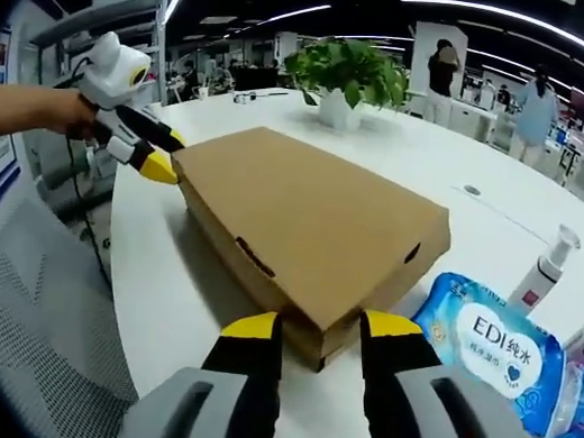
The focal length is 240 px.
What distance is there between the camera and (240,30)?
16.237ft

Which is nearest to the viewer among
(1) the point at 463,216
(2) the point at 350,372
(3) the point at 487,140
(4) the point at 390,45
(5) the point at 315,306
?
(5) the point at 315,306

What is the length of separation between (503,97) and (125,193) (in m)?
6.513

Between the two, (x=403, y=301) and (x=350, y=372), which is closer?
(x=350, y=372)

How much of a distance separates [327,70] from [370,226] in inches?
21.97

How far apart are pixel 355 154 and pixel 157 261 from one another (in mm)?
442

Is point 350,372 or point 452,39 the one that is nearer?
point 350,372

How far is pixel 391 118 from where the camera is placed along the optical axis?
33.75 inches

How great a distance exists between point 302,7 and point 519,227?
621.3 centimetres

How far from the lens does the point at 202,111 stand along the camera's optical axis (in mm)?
983

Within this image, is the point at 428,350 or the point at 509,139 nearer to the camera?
the point at 428,350

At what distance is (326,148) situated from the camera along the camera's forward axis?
1.740ft

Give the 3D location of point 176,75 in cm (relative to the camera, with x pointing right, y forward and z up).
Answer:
(-301.2, 463.8, 349.7)

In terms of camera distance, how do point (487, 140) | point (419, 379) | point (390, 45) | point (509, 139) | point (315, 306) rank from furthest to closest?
point (390, 45) → point (487, 140) → point (509, 139) → point (315, 306) → point (419, 379)

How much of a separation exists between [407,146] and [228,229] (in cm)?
58.6

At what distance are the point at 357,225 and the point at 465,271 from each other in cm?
18.8

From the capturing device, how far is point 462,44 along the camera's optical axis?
3.256 m

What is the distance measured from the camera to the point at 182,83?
4379 millimetres

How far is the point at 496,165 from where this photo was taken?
0.516 metres

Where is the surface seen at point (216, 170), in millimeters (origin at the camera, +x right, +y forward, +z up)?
(-78, 229, 49)

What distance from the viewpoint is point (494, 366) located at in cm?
10.1

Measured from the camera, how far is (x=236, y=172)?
22.3 cm

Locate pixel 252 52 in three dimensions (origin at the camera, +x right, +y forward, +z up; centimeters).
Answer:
(-127.1, 540.7, 464.2)
